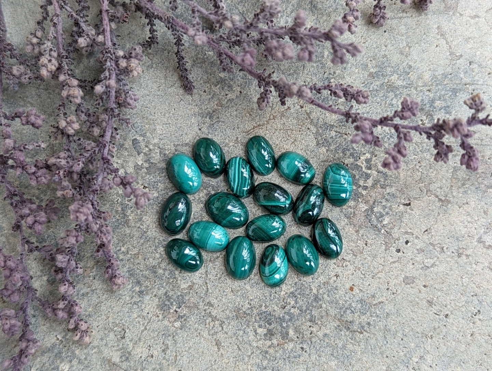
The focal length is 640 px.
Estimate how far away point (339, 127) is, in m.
0.206
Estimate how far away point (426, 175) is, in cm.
20.2
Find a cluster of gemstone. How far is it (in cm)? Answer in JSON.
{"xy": [240, 215], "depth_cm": 20.1}
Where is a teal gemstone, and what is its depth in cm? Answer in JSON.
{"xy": [240, 257], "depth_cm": 19.7}
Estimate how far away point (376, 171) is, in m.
0.204
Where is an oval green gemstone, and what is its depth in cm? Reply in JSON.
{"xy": [227, 210], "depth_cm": 20.0}
